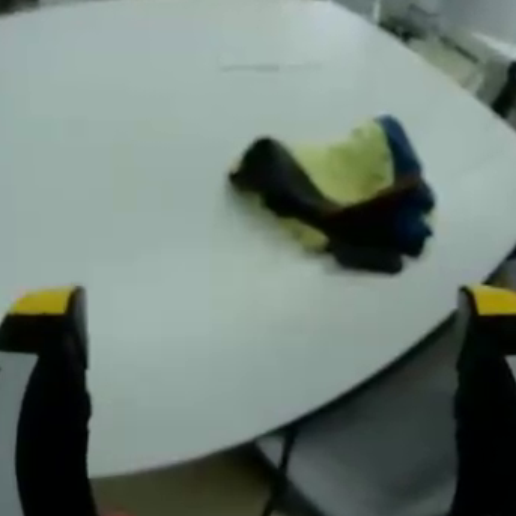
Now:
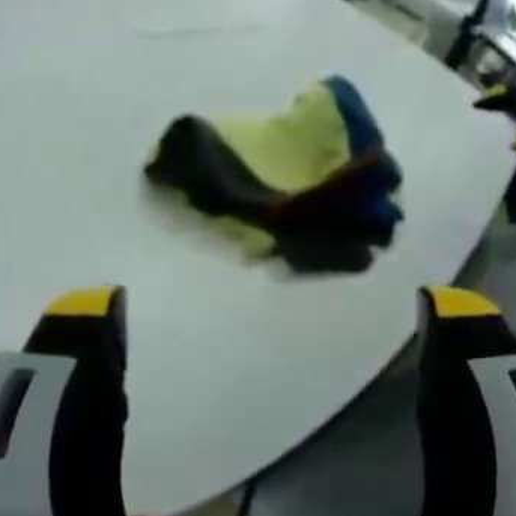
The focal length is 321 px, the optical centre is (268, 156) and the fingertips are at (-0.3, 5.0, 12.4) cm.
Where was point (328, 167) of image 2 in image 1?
[374, 188]
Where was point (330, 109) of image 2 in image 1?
[380, 142]
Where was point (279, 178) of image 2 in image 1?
[335, 192]
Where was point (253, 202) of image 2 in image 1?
[314, 208]
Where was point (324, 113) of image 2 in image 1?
[375, 145]
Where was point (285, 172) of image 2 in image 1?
[340, 188]
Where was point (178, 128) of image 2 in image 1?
[258, 147]
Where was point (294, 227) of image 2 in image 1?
[342, 232]
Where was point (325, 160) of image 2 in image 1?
[372, 182]
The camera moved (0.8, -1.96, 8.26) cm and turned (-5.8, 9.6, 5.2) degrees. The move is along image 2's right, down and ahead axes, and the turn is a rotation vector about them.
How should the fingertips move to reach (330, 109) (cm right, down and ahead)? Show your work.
In image 1: (380, 142)
Lens distortion: too large to triangulate
Depth by eye ≈ 33.1 cm
Right of the camera ≈ 6.5 cm
Down from the camera ≈ -5.0 cm
Offset = (right, down, depth) − fingertips = (6.5, -5.0, 33.1) − (-0.3, 5.0, 12.4) = (6.8, -10.0, 20.7) cm
Between the fingers? no
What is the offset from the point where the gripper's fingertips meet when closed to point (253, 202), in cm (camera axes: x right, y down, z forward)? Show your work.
In image 1: (314, 208)
Lens distortion: small
Without the rotation = (314, 208) rotated by (5.8, -9.6, -5.2) degrees = (263, 173)
Disparity in y = 173 − 202 = -29 px
Pixels from centre = 173 − 156 = 17 px
Depth = (focal length × move down − pixels from centre × move ahead) ÷ disparity = (321 × (-1.96) − 17 × 8.26) ÷ (-29) = (-629.16 − 140.42) ÷ (-29) = -769.58 ÷ (-29) = 26.5 cm
Right of the camera = (x − centre x) × depth ÷ focal length = (253 − 268) × 26.5 ÷ 321 = -1.2 cm
Down from the camera = (y − centre y) × depth ÷ focal length = (202 − 156) × 26.5 ÷ 321 = 3.8 cm
Offset = (right, down, depth) − fingertips = (-1.2, 3.8, 26.5) − (-0.3, 5.0, 12.4) = (-0.9, -1.2, 14.1) cm
Between the fingers? no
